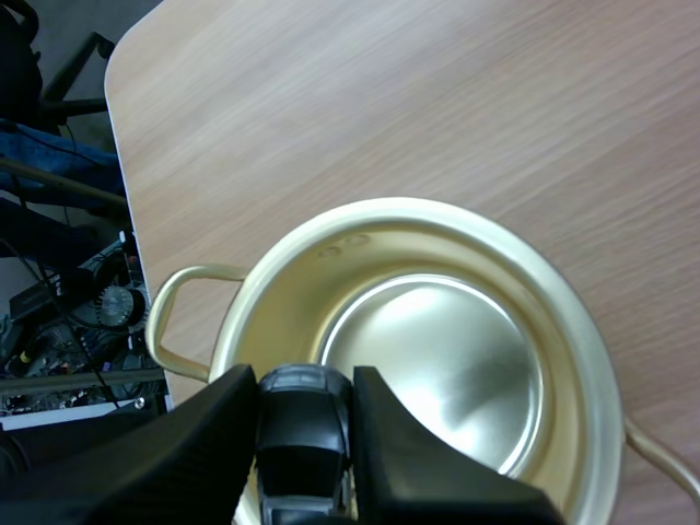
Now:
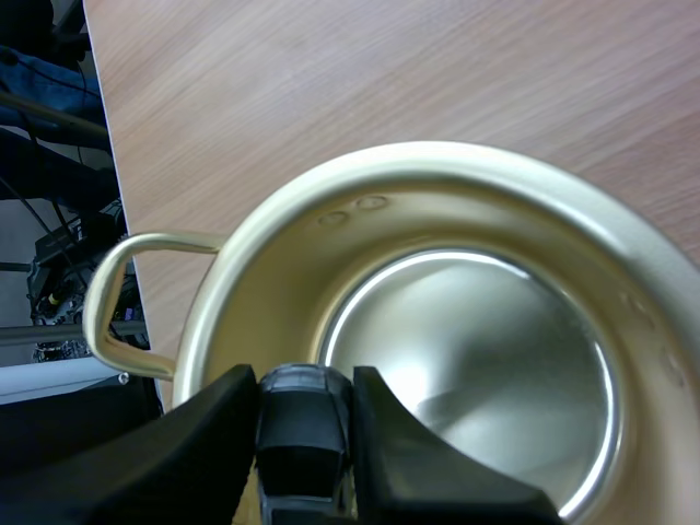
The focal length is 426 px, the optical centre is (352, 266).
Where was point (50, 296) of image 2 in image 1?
[22, 354]
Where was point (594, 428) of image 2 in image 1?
[525, 399]
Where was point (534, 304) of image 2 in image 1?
[477, 312]
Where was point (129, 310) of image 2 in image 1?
[107, 363]
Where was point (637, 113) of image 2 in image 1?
[536, 174]
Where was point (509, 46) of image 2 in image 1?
[448, 128]
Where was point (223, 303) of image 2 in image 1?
[248, 317]
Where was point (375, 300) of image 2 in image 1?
[362, 315]
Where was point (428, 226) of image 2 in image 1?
[396, 258]
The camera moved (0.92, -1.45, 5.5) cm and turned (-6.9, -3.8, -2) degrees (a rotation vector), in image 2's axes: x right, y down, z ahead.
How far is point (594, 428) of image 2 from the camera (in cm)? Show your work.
In image 1: (525, 399)
Lens distortion: small
Without the rotation = (525, 399) rotated by (6.9, 3.8, 2) degrees = (549, 354)
Shift in y = 354 - 428 = -74 px
Pixels from centre = 354 - 266 = 88 px
Depth = (focal length * move down - pixels from centre * move ahead) / shift = (426 * (-1.45) - 88 * 5.5) / (-74) = (-617.7 - 484) / (-74) = -1101.7 / (-74) = 14.9 cm
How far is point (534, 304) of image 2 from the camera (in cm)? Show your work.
In image 1: (477, 312)
Lens distortion: small
Without the rotation = (477, 312) rotated by (6.9, 3.8, 2) degrees = (507, 266)
Shift in y = 266 - 304 = -38 px
Pixels from centre = 266 - 266 = 0 px
Depth = (focal length * move down - pixels from centre * move ahead) / shift = (426 * (-1.45) - 0 * 5.5) / (-38) = (-617.7 - 0) / (-38) = -617.7 / (-38) = 16.3 cm
